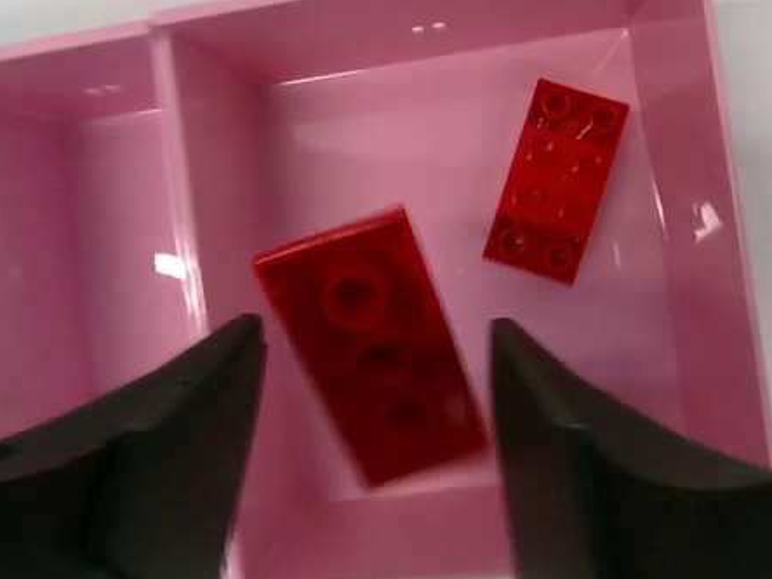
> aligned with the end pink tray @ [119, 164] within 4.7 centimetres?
Nope.
